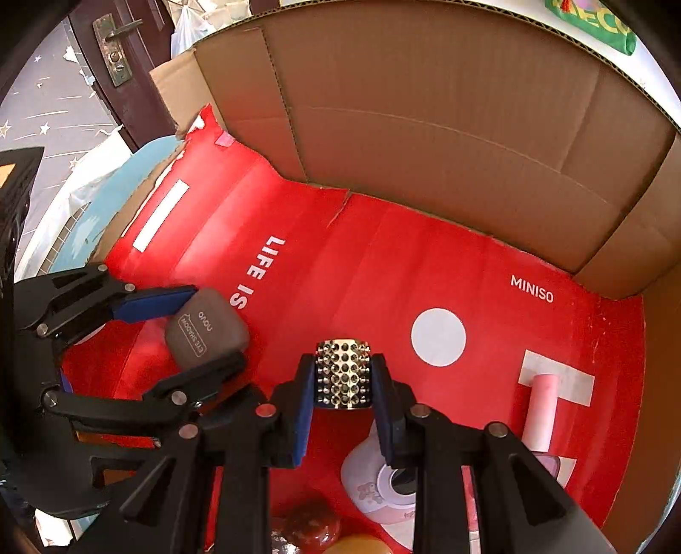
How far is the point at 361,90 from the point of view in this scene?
0.336 ft

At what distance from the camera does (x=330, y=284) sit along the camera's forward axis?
0.494ft

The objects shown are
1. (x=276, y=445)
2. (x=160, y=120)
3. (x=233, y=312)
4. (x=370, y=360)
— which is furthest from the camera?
(x=160, y=120)

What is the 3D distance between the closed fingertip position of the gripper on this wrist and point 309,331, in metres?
0.027

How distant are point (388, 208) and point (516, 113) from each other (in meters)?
0.105

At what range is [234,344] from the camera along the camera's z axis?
12.6 cm

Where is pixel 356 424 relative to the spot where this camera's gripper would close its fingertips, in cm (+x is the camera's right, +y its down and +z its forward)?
(0.6, 2.6, -1.2)

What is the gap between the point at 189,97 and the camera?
0.393 feet

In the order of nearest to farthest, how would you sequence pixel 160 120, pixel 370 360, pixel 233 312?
1. pixel 370 360
2. pixel 233 312
3. pixel 160 120

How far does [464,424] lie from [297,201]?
0.181 meters

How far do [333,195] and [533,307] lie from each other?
6.10 inches

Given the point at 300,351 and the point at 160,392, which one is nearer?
the point at 160,392

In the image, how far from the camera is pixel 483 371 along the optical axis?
0.121 meters

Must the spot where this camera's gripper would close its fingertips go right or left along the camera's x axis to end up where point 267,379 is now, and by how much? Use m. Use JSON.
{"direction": "left", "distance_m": 0.041}

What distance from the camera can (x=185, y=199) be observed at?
6.07 inches

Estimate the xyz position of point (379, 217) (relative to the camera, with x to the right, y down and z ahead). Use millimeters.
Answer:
(25, -52, 165)

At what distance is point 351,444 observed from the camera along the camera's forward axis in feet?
0.371

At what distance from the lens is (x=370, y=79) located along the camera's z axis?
3.72 inches

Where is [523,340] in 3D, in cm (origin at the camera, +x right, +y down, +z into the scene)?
(10.6, 2.6, 12.3)

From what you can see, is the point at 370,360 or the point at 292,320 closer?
the point at 370,360

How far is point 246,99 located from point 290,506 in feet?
0.807

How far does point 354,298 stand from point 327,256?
3.3cm

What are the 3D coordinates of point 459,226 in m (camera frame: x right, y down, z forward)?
(0.078, -0.045, 0.155)

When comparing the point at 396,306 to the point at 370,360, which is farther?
the point at 396,306

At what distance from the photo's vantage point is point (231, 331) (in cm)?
12.7

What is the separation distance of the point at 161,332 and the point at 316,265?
114 mm

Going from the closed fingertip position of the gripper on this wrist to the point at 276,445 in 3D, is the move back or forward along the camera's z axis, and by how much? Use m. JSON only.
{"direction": "back", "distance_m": 0.062}
